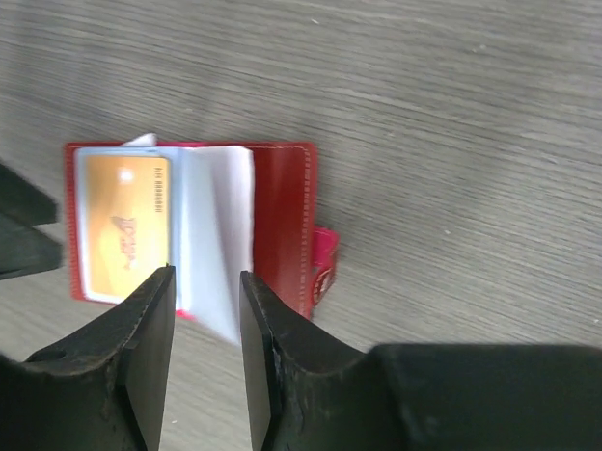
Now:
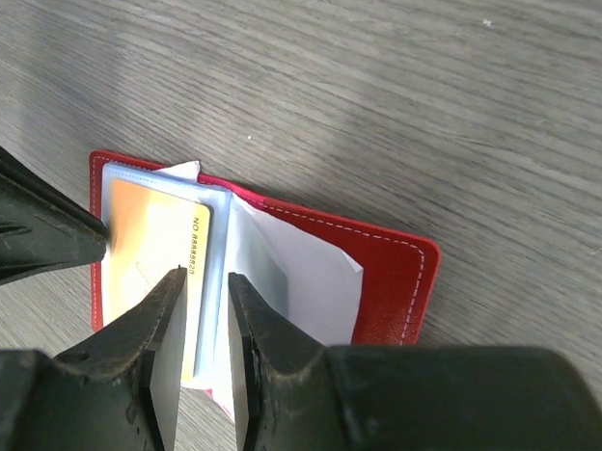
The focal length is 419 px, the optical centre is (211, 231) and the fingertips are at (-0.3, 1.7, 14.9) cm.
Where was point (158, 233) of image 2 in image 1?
[128, 188]
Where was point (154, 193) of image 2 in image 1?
[122, 157]
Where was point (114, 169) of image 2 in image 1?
[86, 150]
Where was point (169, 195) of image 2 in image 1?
[134, 156]
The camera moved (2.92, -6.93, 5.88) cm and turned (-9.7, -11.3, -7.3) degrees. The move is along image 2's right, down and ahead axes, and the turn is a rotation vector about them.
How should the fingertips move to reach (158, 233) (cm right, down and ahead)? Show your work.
Same point in image 1: (128, 188)
Lens distortion: small
With the camera's turn undone = (128, 188) rotated by (9.7, 11.3, 7.3) degrees = (221, 111)
Shift in y = 111 - 233 = -122 px
Pixels from centre = 111 - 231 = -120 px
Depth = (focal length · move down - pixels from centre · move ahead) / shift = (419 · (-6.93) - (-120) · 5.88) / (-122) = (-2903.67 - (-705.6)) / (-122) = -2198.07 / (-122) = 18.0 cm
Right of the camera = (x - centre x) · depth / focal length = (158 - 211) · 18.0 / 419 = -2.3 cm
Down from the camera = (y - centre y) · depth / focal length = (233 - 231) · 18.0 / 419 = 0.1 cm
From the fingertips = (right, down, depth) - fingertips = (-2.3, 0.1, 18.0) - (-0.3, 1.7, 14.9) = (-2.0, -1.6, 3.1) cm
Between the fingers? no
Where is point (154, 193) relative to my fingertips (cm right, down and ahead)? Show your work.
Same point in image 1: (122, 157)
Lens distortion: small
With the camera's turn undone = (122, 157) rotated by (9.7, 11.3, 7.3) degrees = (219, 77)
Shift in y = 77 - 193 = -116 px
Pixels from centre = 77 - 231 = -154 px
Depth = (focal length · move down - pixels from centre · move ahead) / shift = (419 · (-6.93) - (-154) · 5.88) / (-116) = (-2903.67 - (-905.52)) / (-116) = -1998.15 / (-116) = 17.2 cm
Right of the camera = (x - centre x) · depth / focal length = (154 - 211) · 17.2 / 419 = -2.3 cm
Down from the camera = (y - centre y) · depth / focal length = (193 - 231) · 17.2 / 419 = -1.6 cm
From the fingertips = (right, down, depth) - fingertips = (-2.3, -1.6, 17.2) - (-0.3, 1.7, 14.9) = (-2.0, -3.3, 2.3) cm
Between the fingers? no
